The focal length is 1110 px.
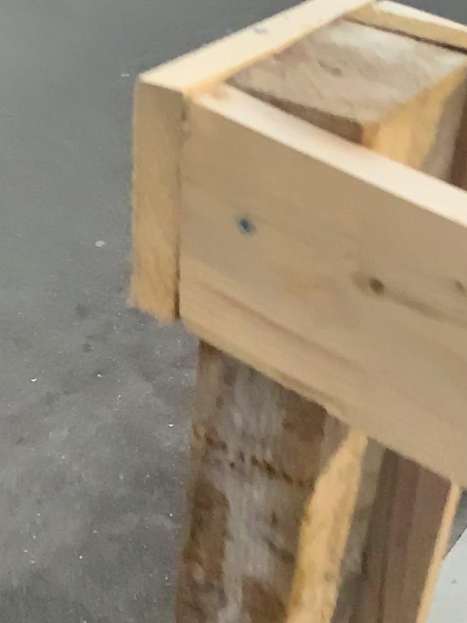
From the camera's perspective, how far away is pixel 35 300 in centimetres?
261

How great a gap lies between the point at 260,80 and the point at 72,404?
175 centimetres

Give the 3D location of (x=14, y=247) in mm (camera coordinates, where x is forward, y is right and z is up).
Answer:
(2841, -564, 164)

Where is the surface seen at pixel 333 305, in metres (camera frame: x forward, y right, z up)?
(0.52, 0.05, 0.00)

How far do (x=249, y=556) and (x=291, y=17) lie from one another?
0.31 metres

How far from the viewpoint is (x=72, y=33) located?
4458mm

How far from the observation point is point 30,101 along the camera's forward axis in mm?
3803

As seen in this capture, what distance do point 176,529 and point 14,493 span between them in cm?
33

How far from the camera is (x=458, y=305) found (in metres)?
0.49

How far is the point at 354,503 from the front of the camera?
656mm

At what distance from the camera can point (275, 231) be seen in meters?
0.52

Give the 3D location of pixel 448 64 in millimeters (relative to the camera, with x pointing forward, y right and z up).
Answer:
(576, 110, 126)

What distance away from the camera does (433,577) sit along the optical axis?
1.28m

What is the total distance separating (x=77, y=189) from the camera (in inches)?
125

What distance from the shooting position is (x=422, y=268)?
0.49 meters
